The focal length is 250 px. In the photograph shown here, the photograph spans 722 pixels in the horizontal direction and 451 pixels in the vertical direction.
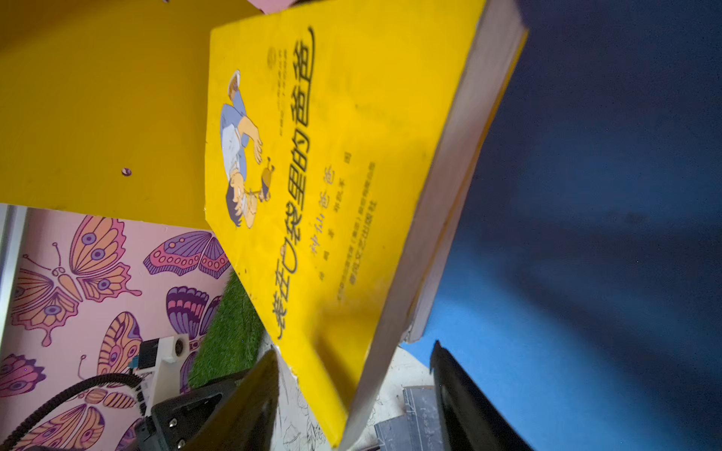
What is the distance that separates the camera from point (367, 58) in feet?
0.249

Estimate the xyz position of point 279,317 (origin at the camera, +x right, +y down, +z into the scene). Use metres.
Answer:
(-0.038, 0.047, 0.131)

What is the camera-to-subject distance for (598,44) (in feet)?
0.344

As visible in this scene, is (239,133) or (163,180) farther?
(163,180)

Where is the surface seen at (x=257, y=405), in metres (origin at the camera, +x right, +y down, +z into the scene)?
(-0.028, 0.050, 0.074)

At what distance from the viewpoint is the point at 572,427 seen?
3.72 inches

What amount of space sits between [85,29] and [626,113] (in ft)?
1.002

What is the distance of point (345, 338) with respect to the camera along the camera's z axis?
0.091 m

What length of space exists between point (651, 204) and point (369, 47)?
10.9 centimetres

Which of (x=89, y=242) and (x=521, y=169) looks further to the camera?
(x=89, y=242)

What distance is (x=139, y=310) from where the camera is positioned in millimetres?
562

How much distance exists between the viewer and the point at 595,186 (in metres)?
0.100

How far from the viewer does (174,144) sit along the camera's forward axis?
21.8 centimetres

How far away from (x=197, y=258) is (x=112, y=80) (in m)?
0.509

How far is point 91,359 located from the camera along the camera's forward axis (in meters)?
0.528

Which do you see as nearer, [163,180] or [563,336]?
[563,336]

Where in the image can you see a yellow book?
[332, 176]
